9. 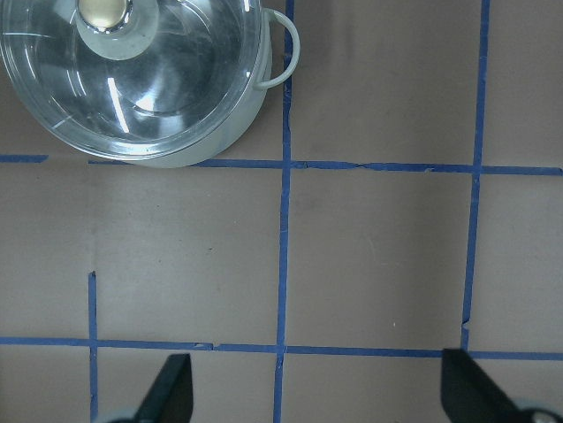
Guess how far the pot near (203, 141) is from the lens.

39.6 centimeters

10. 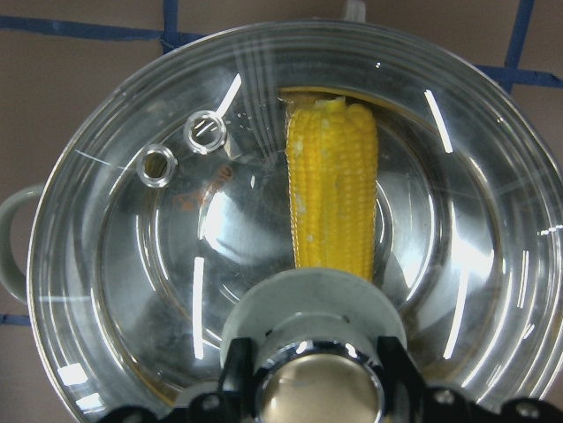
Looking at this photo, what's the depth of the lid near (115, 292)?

21.4 centimeters

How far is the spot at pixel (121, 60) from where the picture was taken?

29.1 centimeters

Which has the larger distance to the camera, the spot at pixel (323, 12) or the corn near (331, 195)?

the spot at pixel (323, 12)

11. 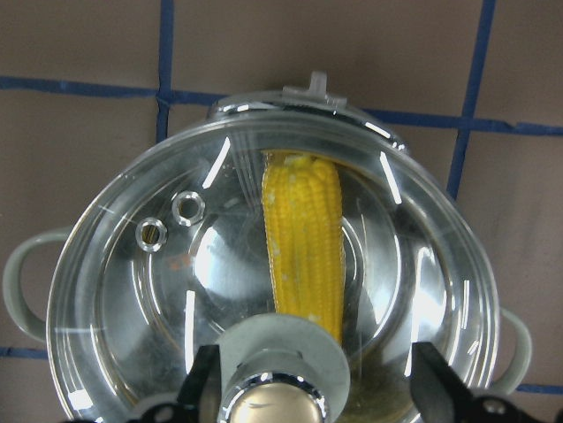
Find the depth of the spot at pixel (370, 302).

31.8 centimeters

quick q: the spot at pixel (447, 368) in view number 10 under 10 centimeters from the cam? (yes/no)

no

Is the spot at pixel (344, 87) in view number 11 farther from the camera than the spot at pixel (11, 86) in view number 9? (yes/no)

no

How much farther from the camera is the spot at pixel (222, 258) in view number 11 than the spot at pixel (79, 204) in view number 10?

14.0 centimeters

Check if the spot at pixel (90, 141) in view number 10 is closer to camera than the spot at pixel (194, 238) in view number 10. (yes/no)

yes

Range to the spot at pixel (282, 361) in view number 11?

17.4 centimeters

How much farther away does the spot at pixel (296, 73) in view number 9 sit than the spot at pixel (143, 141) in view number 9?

11.4 centimeters

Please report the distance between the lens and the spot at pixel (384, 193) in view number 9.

51.4 centimeters

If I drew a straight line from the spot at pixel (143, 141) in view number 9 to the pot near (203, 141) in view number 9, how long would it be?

5.7 centimeters

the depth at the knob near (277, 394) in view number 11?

16.5 centimeters

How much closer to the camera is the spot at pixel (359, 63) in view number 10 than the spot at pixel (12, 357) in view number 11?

18.8 centimeters

